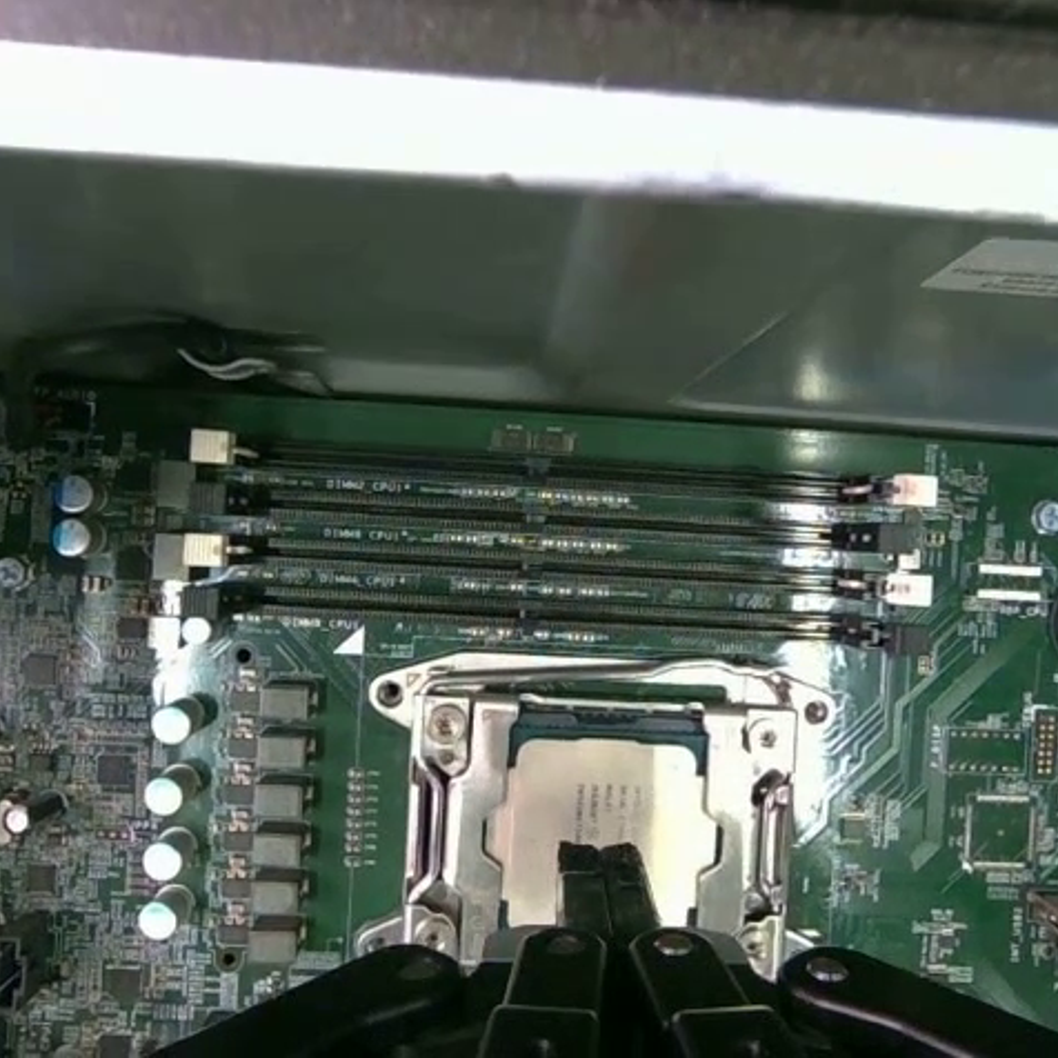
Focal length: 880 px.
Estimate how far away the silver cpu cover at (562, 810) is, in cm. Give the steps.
Actual size ~ 8.2 cm
Endpoints: (410, 805), (790, 819)
Size in the image = sqrt((790 - 410)**2 + (819 - 805)**2) = 380 px
Distance from the camera = focal length * actual size / size in the image = 880 * 8.2 / 380 = 19.0 cm
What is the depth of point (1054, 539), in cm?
20.0
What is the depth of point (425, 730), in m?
0.186
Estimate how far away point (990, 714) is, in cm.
19.9
